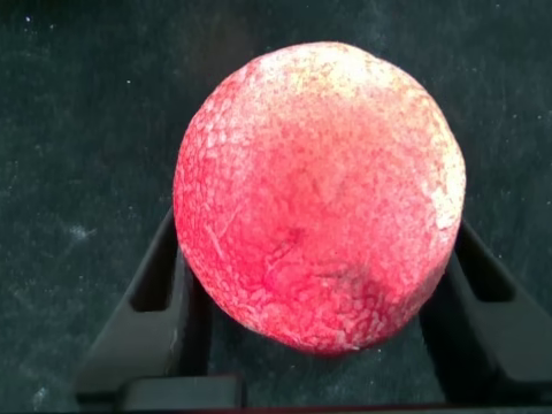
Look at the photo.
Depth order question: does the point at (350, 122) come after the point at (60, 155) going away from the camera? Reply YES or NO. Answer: NO
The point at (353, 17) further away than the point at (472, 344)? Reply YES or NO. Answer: YES
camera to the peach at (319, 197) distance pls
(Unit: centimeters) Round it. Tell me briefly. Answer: About 6 cm from the camera.
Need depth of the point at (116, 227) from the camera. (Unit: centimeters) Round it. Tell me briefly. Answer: About 11 cm from the camera.
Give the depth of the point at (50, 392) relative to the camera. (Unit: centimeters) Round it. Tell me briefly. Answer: Somewhere near 11 cm.
